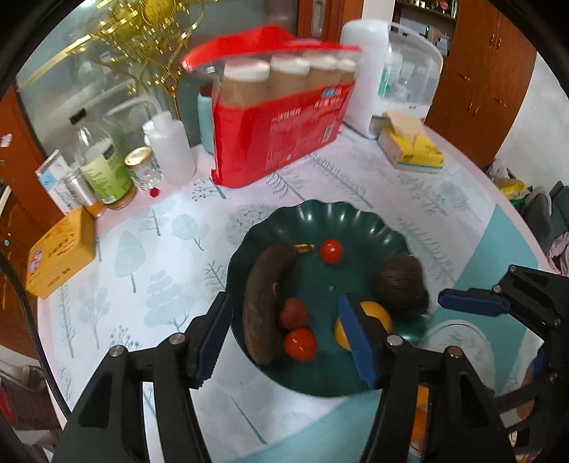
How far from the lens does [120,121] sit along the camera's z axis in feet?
0.82

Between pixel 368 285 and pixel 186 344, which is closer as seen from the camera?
pixel 186 344

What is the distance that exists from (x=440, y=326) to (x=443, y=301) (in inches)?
6.07

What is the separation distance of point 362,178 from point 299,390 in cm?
34.5

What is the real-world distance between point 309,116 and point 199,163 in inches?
8.70

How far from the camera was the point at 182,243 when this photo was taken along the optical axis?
0.28m

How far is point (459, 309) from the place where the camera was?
0.383 feet

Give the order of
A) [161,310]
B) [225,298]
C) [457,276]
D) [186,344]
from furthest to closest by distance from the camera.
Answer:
[457,276] > [161,310] > [225,298] > [186,344]

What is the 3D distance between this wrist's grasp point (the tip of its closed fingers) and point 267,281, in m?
0.09

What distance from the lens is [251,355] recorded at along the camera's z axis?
181 mm

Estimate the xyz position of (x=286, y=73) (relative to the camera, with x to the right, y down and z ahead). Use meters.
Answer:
(0.005, -0.214, 0.219)

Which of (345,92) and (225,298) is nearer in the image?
(225,298)

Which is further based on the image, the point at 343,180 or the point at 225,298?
the point at 343,180

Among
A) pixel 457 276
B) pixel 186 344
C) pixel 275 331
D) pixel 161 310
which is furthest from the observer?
pixel 457 276

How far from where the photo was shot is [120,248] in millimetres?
273

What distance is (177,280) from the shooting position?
0.25 meters

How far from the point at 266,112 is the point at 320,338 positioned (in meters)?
0.27

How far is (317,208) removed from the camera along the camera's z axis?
0.957 feet

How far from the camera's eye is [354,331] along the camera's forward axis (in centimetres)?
8.8

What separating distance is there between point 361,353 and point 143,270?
288 mm

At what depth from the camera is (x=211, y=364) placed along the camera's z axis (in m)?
0.07

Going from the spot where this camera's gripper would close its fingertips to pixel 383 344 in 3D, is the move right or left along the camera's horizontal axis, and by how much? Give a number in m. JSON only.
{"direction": "right", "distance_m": 0.039}

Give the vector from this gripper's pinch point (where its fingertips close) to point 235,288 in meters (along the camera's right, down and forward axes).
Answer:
(-0.052, 0.016, 0.099)

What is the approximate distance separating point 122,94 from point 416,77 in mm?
646

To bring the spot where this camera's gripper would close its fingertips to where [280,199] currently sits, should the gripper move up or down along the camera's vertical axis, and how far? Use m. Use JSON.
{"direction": "up", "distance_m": 0.099}

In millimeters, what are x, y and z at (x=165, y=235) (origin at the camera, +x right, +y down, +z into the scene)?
(-173, -8, 289)

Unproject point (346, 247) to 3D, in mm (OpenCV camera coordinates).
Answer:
(83, 8, 279)
